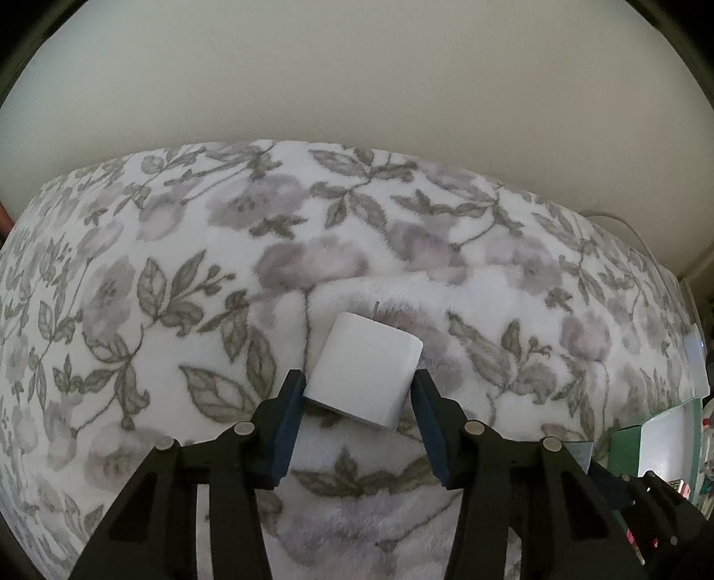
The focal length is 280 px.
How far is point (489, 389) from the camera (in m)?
0.131
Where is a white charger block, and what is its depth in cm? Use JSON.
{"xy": [368, 361], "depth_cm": 11.1}
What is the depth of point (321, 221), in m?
0.175
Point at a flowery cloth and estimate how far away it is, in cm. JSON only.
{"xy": [167, 284], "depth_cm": 14.6}
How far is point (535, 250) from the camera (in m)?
0.184
